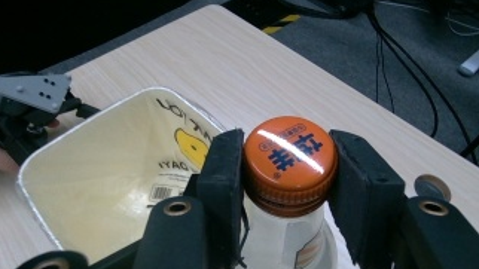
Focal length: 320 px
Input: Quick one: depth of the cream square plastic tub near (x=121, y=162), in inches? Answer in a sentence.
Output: In camera coordinates, the cream square plastic tub near (x=121, y=162) has a depth of 14.4 inches.
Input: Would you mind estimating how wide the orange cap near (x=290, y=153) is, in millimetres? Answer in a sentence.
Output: For the orange cap near (x=290, y=153), the width is 24 millimetres.
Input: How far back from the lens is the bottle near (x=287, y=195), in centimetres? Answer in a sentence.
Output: Seen from the camera, the bottle near (x=287, y=195) lies at a depth of 8.4 centimetres.
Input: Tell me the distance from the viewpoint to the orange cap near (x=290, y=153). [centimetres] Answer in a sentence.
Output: The orange cap near (x=290, y=153) appears at a camera distance of 9.0 centimetres.
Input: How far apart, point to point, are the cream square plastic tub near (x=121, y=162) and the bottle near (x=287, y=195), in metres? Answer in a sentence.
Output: In the real scene, the cream square plastic tub near (x=121, y=162) and the bottle near (x=287, y=195) are separated by 0.325 metres, point to point.
